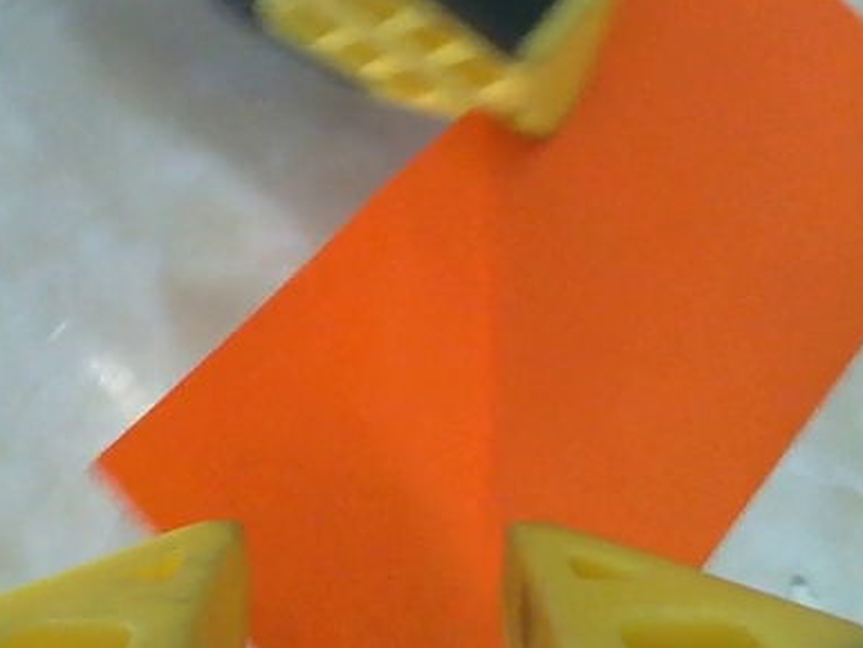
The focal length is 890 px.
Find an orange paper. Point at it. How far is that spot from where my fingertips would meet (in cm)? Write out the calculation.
Where the fingertips would meet: pixel (376, 567), depth ~ 9.3 cm
Orange paper: pixel (586, 330), depth ~ 17.1 cm
Ahead = object depth - fingertip depth = 17.1 - 9.3 = 7.8 cm
Right of the fingertips ~ 4.1 cm
Down from the fingertips ~ -1.7 cm
Total distance = sqrt(ahead**2 + right**2 + down**2) = sqrt(7.8**2 + 4.1**2 + (-1.7)**2) = 9.0 cm
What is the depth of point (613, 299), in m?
0.174
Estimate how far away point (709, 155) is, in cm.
18.9
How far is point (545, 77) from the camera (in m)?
0.151
